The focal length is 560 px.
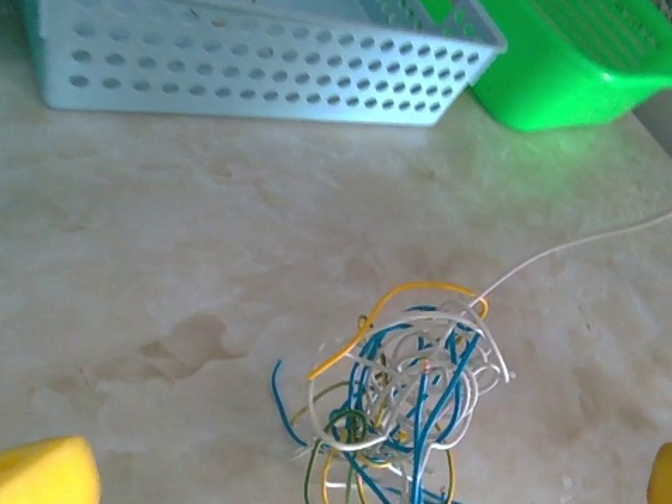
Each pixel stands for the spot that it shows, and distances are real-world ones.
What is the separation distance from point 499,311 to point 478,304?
0.053 feet

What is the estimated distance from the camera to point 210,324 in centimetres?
26.0

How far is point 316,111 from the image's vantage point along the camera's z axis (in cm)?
36.3

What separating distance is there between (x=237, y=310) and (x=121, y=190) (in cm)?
8.4

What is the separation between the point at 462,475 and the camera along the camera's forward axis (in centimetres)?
26.7

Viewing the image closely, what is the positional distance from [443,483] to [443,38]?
0.26 m

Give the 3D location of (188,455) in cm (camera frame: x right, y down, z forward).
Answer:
(-5.9, 8.2, 22.3)

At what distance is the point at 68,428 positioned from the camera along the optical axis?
0.21 m

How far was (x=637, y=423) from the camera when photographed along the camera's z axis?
0.34 metres

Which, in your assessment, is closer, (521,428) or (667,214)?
(521,428)

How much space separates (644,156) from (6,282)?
1.945 feet

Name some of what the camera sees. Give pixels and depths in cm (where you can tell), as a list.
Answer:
- cables (399,410)
- counter (124,262): 26.1 cm

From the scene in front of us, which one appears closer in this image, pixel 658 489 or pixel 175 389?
pixel 658 489

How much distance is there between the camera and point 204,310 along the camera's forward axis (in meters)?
0.26

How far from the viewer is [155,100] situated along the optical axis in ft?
1.01

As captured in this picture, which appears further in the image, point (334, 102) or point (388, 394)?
point (334, 102)

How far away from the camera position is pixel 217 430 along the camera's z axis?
9.18 inches

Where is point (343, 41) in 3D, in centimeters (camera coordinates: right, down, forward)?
(0.4, -11.9, 31.6)
